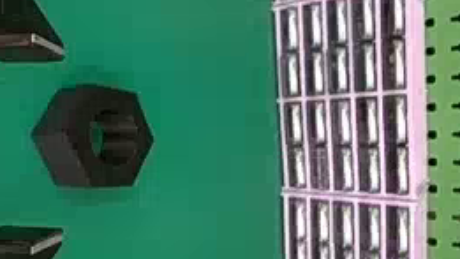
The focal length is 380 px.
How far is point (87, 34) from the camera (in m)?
0.367
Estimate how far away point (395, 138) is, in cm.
57.7
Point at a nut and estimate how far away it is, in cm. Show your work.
Pixel: (74, 136)
Opposite edges: (32, 136), (152, 136)
Apparent size = 152 - 32 = 120 px
Physical size ≈ 10.2 cm
Depth = focal length · physical size / apparent size = 380 · 10.2 / 120 = 32.3 cm
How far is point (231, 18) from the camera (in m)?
0.574
